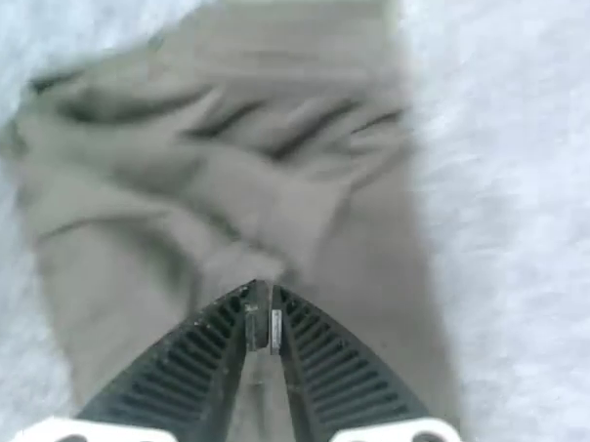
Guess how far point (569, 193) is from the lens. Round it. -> 7 inches
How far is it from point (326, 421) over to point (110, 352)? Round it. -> 4 inches
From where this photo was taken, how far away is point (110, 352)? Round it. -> 6 inches
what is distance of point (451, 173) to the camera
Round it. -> 7 inches
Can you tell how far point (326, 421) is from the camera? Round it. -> 3 inches
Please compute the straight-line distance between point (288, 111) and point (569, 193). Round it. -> 5 inches
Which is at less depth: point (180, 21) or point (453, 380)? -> Point (180, 21)
